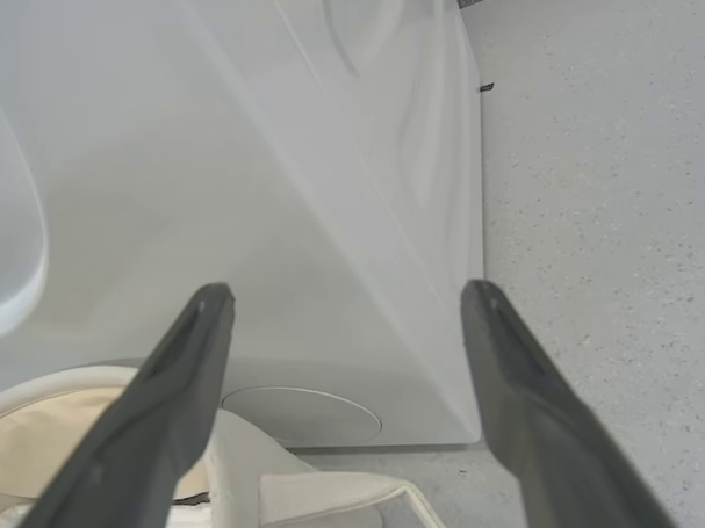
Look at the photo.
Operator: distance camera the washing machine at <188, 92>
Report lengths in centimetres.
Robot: 18.3
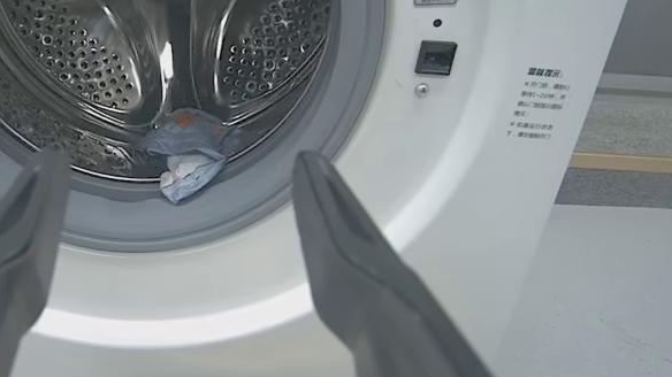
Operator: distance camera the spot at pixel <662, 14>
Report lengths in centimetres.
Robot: 142.4
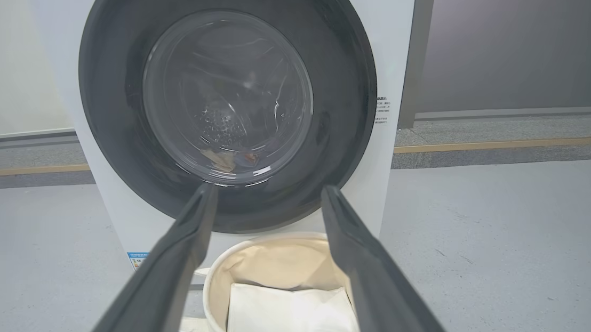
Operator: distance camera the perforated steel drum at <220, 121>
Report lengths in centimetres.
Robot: 51.0
